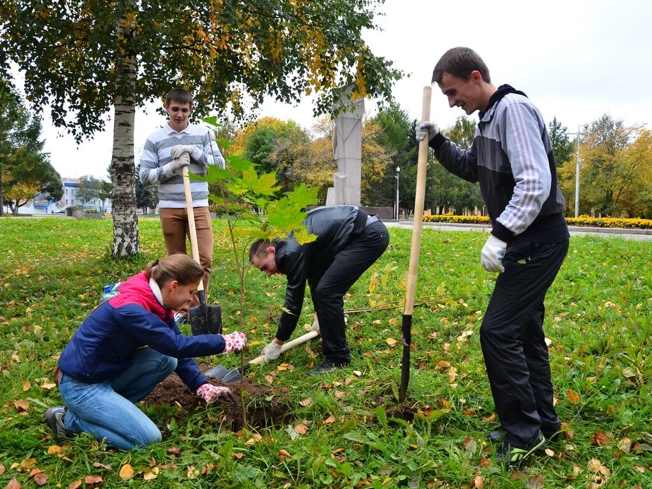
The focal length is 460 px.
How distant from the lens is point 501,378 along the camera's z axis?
83.5 inches

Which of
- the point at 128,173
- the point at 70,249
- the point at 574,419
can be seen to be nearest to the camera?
the point at 574,419

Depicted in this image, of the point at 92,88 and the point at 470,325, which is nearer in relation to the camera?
the point at 470,325

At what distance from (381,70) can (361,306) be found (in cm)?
384

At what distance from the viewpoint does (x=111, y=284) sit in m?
5.78

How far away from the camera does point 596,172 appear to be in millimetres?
29109

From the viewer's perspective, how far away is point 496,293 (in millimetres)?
2143

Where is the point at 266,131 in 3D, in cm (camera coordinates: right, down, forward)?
(-502, -952, 3909)

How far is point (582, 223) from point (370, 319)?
18394 millimetres

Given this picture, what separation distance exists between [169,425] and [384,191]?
41.9 m

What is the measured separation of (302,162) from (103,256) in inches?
952

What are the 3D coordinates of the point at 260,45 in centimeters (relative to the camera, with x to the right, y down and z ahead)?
(-91, -274, 640)

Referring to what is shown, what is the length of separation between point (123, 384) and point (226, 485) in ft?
2.91

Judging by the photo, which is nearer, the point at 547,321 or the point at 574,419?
the point at 574,419

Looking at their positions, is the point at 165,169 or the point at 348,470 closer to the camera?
the point at 348,470

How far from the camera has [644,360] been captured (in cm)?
299

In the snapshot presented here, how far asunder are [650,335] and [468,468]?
6.85 feet

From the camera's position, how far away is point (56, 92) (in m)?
7.10

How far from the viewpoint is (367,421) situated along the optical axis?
2545mm

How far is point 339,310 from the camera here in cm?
328

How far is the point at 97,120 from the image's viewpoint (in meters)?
7.82

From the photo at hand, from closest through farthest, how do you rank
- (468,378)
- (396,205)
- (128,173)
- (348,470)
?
(348,470)
(468,378)
(128,173)
(396,205)

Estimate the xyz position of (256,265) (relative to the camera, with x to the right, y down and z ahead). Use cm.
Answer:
(-45, 14, 302)
